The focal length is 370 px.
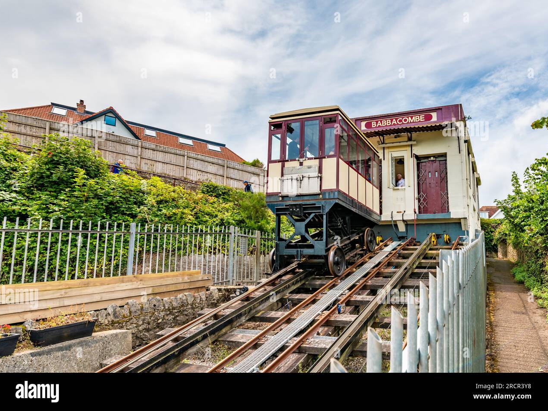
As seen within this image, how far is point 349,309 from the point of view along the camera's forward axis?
5994 mm

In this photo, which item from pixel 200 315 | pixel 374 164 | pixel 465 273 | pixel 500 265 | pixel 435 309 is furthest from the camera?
pixel 500 265

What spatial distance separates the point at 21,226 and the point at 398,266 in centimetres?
856

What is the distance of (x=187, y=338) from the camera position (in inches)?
185

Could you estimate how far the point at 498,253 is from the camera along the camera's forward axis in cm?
3122

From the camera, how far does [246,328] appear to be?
7.00 meters

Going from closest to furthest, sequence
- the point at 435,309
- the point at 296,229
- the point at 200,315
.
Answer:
1. the point at 435,309
2. the point at 200,315
3. the point at 296,229

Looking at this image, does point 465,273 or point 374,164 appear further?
point 374,164

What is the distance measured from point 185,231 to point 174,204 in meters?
1.34

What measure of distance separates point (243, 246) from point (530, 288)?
34.6ft

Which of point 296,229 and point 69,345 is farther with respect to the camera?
point 296,229

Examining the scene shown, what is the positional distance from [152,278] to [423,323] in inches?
215

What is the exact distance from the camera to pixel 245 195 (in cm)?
1283

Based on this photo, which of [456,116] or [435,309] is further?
[456,116]

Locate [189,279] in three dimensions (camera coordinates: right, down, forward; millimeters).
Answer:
(-1683, 1466, 7364)

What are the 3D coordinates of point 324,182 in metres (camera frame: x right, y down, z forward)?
(1.08, -0.48, 7.96)

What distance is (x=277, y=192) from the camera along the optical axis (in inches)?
327

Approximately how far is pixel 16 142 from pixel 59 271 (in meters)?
5.33

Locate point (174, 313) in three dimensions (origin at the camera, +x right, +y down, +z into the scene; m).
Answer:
(-1.81, 1.97, 6.76)

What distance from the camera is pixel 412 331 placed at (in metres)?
1.90

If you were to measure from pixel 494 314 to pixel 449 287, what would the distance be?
8970mm

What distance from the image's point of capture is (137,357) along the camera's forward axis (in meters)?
4.34

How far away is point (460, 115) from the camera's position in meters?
11.9
